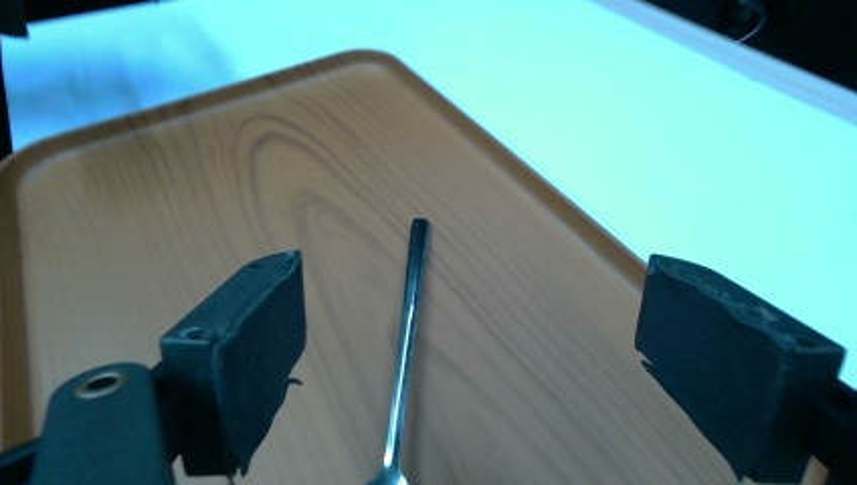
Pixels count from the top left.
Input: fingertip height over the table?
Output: To bring its tips level with the table, the hand must descend 9.5 cm.
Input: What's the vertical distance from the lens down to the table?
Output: The camera is 18.5 cm above the table.
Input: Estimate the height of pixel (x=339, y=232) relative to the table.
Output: Measured up from the table, pixel (x=339, y=232) is at 0.0 cm.
